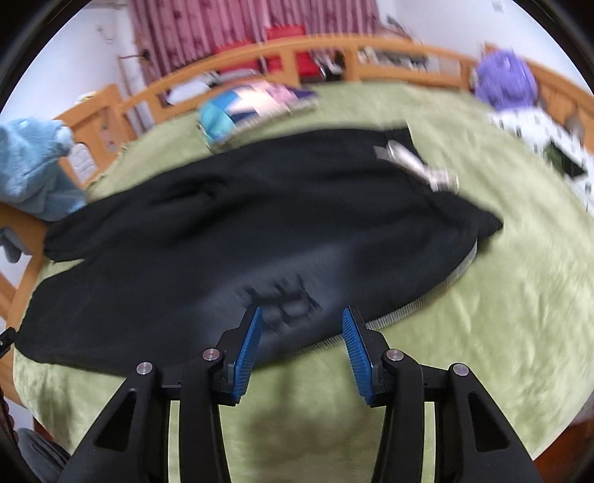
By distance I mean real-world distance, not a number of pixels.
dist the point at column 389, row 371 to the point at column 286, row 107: 664 mm
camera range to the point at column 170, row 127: 778 mm
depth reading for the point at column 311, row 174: 306 mm
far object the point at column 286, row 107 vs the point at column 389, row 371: the point at column 286, row 107
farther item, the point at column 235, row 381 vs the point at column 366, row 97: the point at column 366, row 97
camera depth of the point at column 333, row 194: 279 mm
